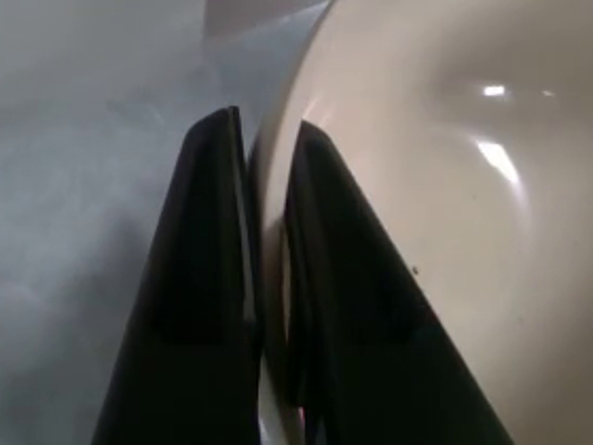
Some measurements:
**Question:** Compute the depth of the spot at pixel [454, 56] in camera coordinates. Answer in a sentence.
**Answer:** Along the camera's viewing axis, the spot at pixel [454, 56] is 15.7 centimeters out.

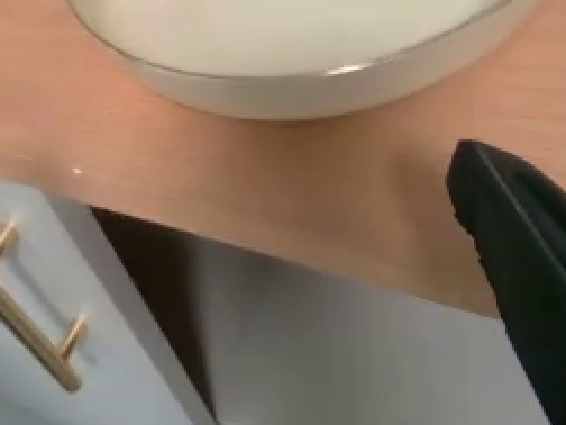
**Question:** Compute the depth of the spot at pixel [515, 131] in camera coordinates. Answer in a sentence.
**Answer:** Along the camera's viewing axis, the spot at pixel [515, 131] is 17.5 centimeters out.

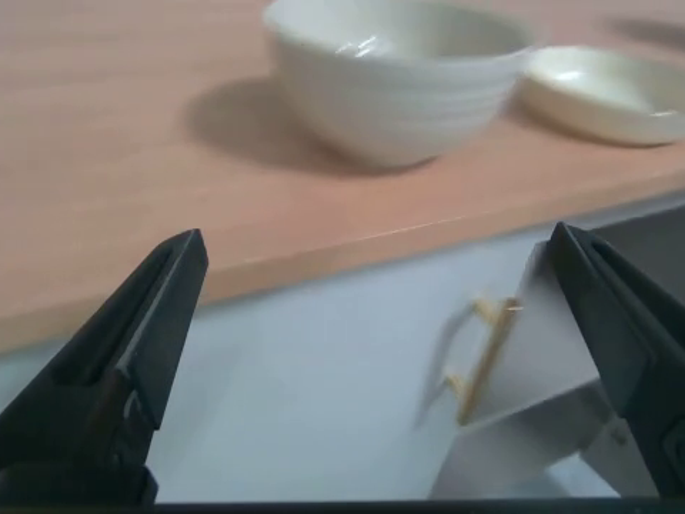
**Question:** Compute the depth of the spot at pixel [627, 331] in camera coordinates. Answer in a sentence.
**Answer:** Along the camera's viewing axis, the spot at pixel [627, 331] is 9.1 centimeters out.

